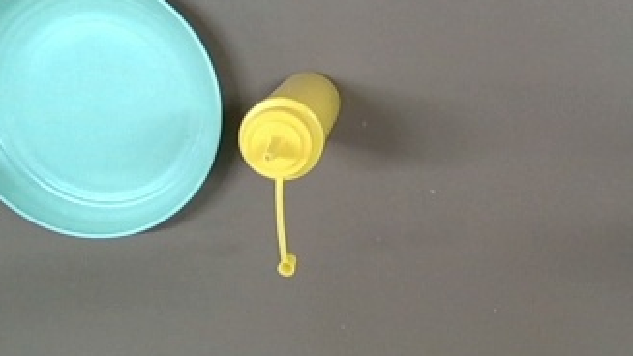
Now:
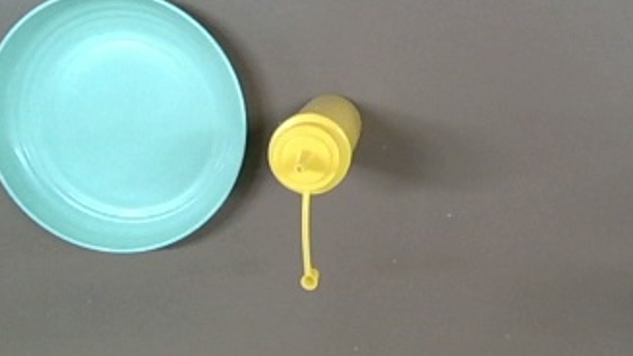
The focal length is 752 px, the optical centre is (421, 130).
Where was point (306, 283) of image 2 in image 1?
[283, 270]
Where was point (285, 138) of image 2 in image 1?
[255, 124]
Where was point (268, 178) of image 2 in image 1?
[243, 162]
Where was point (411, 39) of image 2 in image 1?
[388, 13]
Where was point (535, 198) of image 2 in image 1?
[519, 172]
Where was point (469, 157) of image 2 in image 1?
[451, 132]
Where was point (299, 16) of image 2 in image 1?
out of view
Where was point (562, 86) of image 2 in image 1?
[545, 57]
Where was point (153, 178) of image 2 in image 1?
[130, 162]
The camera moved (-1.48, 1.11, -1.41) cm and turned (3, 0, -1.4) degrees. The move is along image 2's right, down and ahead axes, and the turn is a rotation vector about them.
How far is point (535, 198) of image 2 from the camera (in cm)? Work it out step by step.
In image 1: (519, 172)
Lens distortion: small
Corrected for the turn = (519, 172) rotated by (-3, 0, 1.4) degrees = (518, 214)
Disparity in x = 518 − 535 = -17 px
Pixels from centre = 518 − 421 = 97 px
Depth = (focal length × move right − pixels from centre × move ahead) ÷ disparity = (752 × (-1.48) − 97 × (-1.41)) ÷ (-17) = (-1112.96 − (-136.77)) ÷ (-17) = -976.19 ÷ (-17) = 57.4 cm
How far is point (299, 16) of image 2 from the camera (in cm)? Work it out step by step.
In image 1: out of view, so can't triangulate
Depth ≈ 56.0 cm
